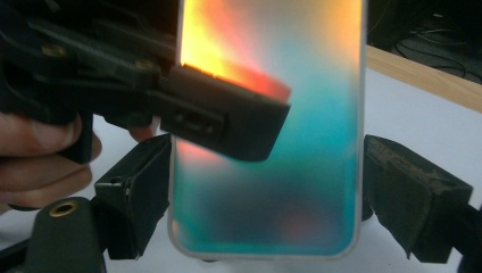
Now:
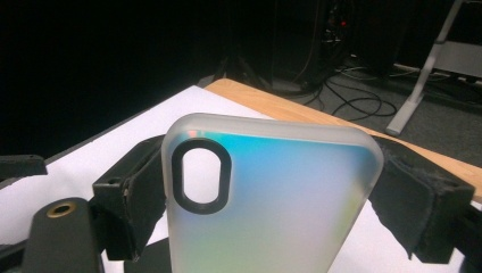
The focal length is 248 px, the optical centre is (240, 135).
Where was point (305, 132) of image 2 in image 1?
moved
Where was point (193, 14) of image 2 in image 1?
out of view
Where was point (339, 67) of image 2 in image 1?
[415, 28]
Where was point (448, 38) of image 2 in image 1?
out of view
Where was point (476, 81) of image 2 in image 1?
out of view
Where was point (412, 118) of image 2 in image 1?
out of view
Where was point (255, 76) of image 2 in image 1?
hidden
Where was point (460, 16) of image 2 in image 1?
out of view
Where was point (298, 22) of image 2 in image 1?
out of view
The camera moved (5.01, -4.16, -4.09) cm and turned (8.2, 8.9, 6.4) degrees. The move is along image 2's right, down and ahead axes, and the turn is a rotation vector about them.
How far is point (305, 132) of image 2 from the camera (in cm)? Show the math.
Match in image 1: it moved, so can't triangulate
Depth ~ 7.3 cm
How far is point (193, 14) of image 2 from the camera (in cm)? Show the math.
Match in image 1: out of view, so can't triangulate
Depth ~ 135.1 cm
